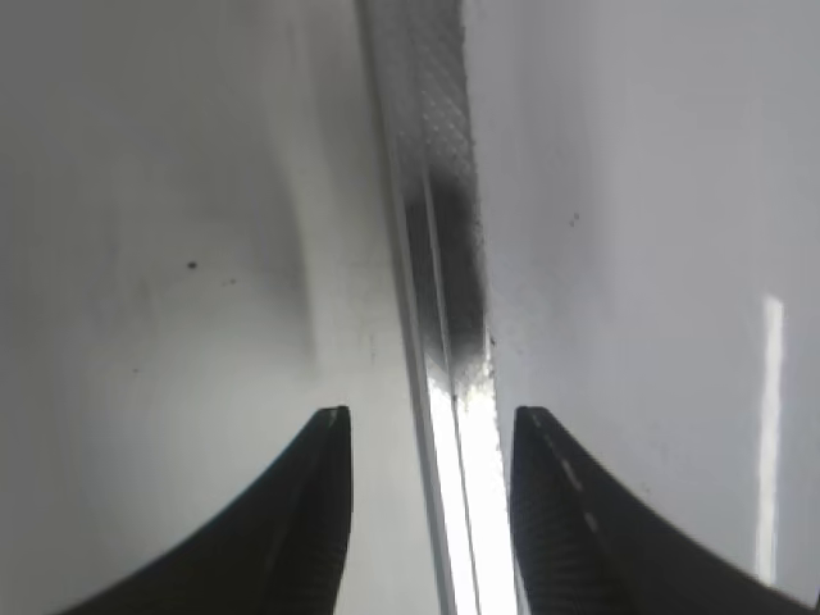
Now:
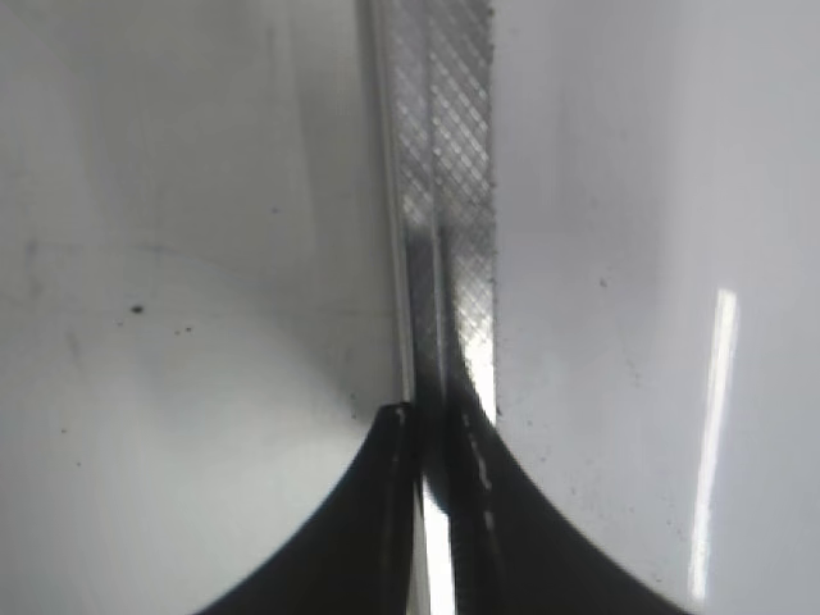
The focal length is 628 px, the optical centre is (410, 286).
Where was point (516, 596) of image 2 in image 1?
on the gripper
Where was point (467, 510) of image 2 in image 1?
on the gripper
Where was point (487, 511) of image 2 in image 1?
on the gripper
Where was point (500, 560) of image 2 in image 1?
on the gripper
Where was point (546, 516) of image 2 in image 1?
on the gripper
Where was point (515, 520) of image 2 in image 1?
on the gripper
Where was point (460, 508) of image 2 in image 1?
on the gripper
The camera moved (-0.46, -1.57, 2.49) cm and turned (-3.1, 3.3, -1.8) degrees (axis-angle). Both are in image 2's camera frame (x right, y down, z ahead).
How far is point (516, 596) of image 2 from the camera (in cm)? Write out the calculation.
Match in image 1: it moves with the camera, so can't triangulate
Estimated depth ≈ 6.4 cm
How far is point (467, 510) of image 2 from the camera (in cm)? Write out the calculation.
Match in image 1: it moves with the camera, so can't triangulate
Estimated depth ≈ 8.6 cm
